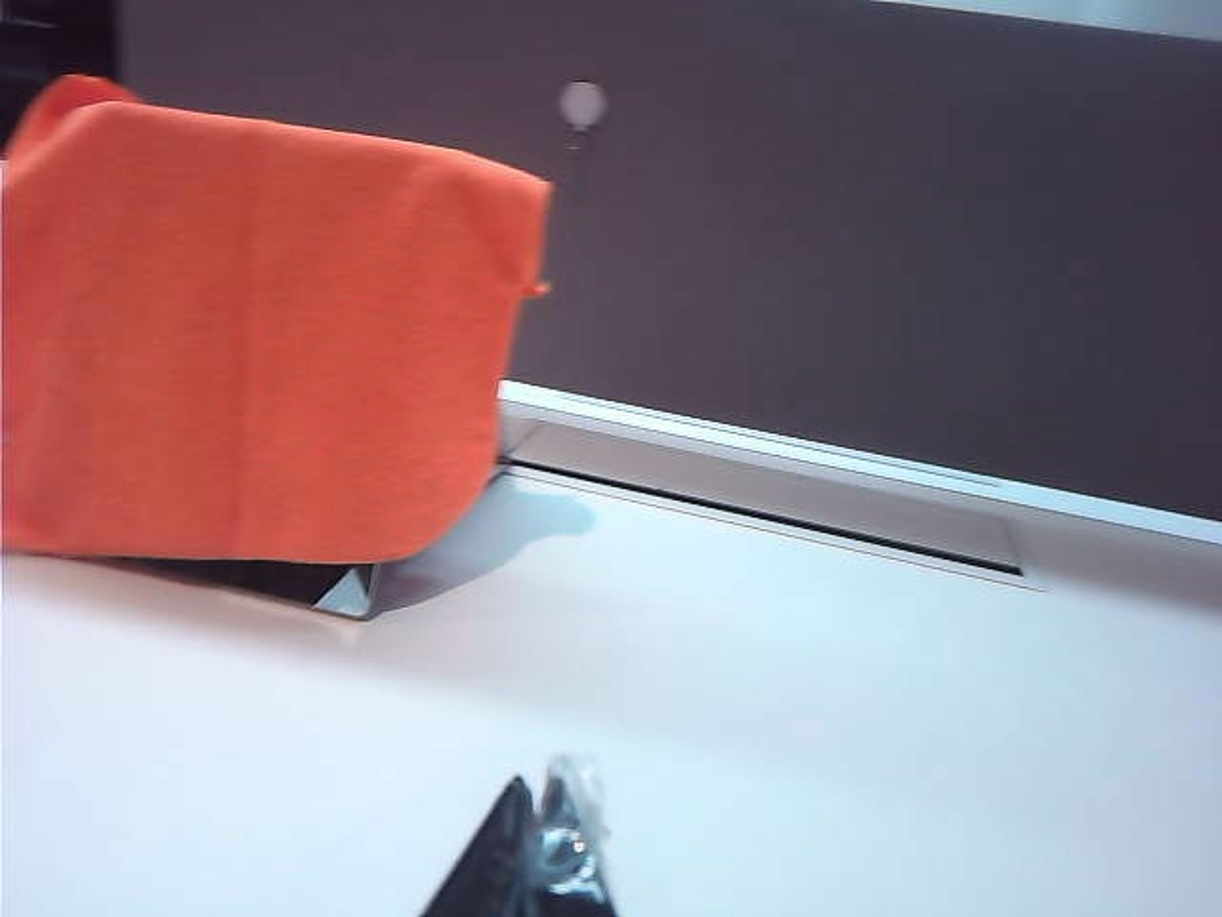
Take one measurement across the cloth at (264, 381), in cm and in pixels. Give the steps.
Physical span ≈ 21.6 cm
Opposite edges: (254, 559), (279, 124)
Apparent span = √((279 − 254)² + (559 − 124)²) = 436 px
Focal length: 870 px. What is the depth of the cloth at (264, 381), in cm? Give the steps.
Distance from the camera = focal length × physical span ÷ apparent span = 870 × 21.6 ÷ 436 = 43.1 cm
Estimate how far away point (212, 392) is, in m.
0.436
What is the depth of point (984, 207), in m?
0.620
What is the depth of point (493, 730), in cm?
37.5
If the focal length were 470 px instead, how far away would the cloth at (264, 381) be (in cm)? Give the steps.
Distance from the camera = focal length × physical span ÷ apparent span = 470 × 21.6 ÷ 436 = 23.3 cm
